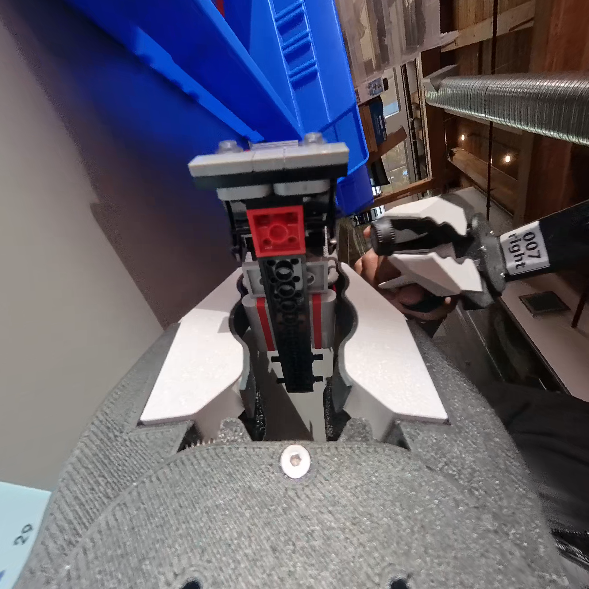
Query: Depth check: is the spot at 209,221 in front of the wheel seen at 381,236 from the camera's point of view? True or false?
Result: False.
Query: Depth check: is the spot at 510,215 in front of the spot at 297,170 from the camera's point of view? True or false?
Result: False.
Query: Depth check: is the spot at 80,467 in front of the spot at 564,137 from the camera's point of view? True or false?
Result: True.
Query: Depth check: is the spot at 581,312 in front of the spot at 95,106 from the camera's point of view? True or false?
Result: False.
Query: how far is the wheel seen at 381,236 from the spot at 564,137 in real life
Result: 3.209 m.
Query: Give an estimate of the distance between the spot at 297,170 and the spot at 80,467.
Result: 0.083 m.
